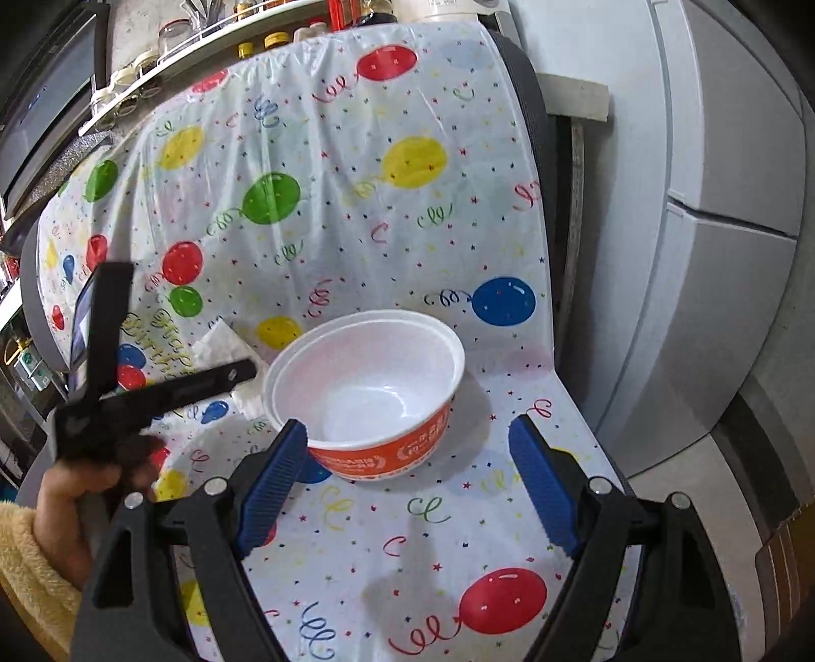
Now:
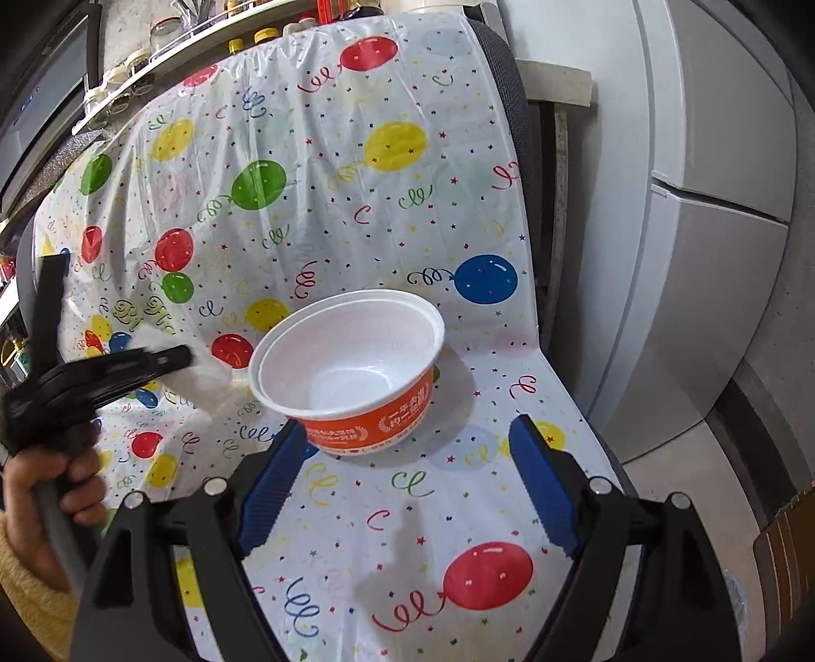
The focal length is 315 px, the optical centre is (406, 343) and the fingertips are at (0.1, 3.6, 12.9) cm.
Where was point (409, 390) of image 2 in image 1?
[429, 419]
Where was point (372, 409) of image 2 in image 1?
[392, 440]
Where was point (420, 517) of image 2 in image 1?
[437, 543]
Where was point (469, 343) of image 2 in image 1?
[484, 365]
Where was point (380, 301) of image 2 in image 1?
[396, 322]
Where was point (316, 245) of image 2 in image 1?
[330, 263]
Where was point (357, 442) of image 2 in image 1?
[374, 470]
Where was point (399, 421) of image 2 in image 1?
[417, 449]
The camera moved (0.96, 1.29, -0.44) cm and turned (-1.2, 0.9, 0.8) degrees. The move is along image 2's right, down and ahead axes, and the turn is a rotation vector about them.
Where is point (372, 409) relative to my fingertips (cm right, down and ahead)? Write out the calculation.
Match in image 1: (392, 440)
Lens distortion: too large to triangulate
Depth ~ 17.5 cm
Right of the camera = (x - centre x) * depth / focal length = (372 - 406) * 17.5 / 315 = -1.9 cm
Down from the camera = (y - centre y) * depth / focal length = (409 - 343) * 17.5 / 315 = 3.7 cm
From the fingertips = (right, down, depth) - fingertips = (-1.9, 3.7, 17.5) - (0.1, 3.6, 12.9) = (-2.0, 0.1, 4.6) cm
Is that point where the fingertips would close? no
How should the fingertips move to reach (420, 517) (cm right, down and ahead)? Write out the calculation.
Match in image 1: (437, 543)
Lens distortion: too large to triangulate
Depth ~ 17.5 cm
Right of the camera ~ 0.9 cm
Down from the camera ~ 10.9 cm
From the fingertips = (right, down, depth) - fingertips = (0.9, 10.9, 17.5) - (0.1, 3.6, 12.9) = (0.8, 7.3, 4.6) cm
Is that point where the fingertips would close? no
